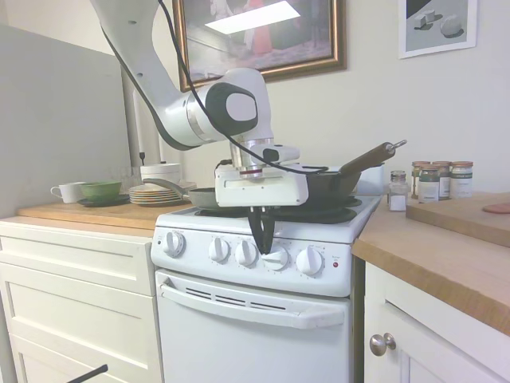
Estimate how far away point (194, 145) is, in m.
0.57
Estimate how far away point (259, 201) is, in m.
0.60
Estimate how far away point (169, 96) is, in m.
0.56
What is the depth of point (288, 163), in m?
0.56
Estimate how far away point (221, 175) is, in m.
0.65
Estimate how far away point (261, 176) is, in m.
0.59
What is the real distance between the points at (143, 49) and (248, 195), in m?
0.31
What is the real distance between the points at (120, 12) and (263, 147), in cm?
28.9
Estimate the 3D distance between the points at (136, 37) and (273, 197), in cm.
33.8
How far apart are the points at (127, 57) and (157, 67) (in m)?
0.05
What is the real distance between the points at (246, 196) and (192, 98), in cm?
21.0
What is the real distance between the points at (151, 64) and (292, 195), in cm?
32.4
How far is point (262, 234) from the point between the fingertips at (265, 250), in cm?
3.8
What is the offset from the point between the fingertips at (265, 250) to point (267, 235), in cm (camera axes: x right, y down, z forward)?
0.2, -3.3, -2.0
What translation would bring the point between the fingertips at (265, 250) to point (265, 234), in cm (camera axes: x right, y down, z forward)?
-0.1, -3.6, -2.0
